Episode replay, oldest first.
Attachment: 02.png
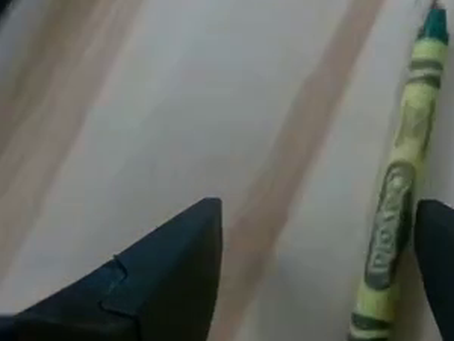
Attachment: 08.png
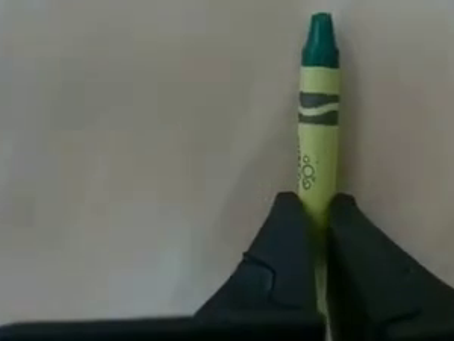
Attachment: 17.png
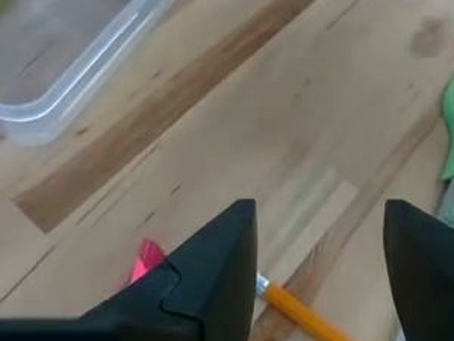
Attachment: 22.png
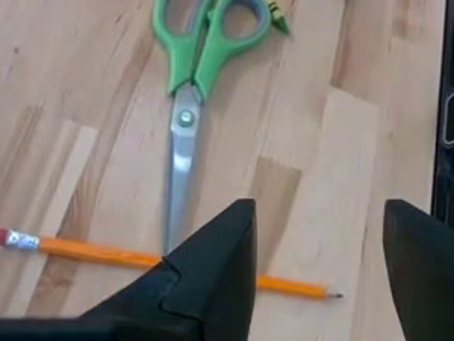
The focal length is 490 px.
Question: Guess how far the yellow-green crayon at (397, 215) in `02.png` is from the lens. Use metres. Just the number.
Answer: 0.107

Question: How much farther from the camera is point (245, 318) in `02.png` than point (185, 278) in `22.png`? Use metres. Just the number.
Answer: 0.040

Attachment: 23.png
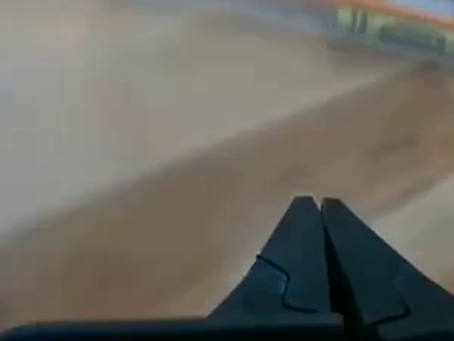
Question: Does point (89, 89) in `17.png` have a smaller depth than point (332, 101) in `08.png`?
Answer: no

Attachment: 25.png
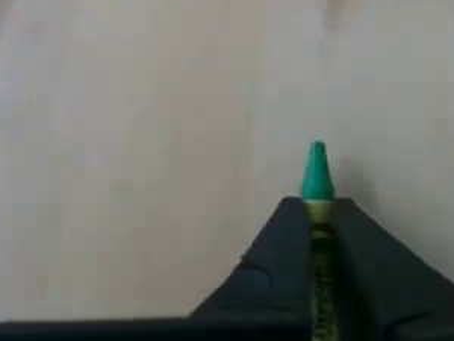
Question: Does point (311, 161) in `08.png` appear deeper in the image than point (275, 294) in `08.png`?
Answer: yes

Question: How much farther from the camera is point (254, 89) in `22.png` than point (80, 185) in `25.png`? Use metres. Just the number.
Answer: 0.197

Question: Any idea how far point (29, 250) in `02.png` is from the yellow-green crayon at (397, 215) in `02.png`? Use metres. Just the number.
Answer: 0.087

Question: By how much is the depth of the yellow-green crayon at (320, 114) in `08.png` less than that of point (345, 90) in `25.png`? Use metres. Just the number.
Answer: 0.021

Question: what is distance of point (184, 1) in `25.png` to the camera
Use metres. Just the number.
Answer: 0.127

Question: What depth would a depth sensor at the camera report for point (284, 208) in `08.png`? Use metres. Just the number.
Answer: 0.098

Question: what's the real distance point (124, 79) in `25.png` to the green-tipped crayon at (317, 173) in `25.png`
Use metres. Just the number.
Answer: 0.056

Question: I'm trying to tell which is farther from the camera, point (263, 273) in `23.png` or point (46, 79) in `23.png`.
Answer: point (46, 79) in `23.png`

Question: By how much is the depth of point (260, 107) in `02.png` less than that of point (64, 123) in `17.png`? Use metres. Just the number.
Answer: 0.108

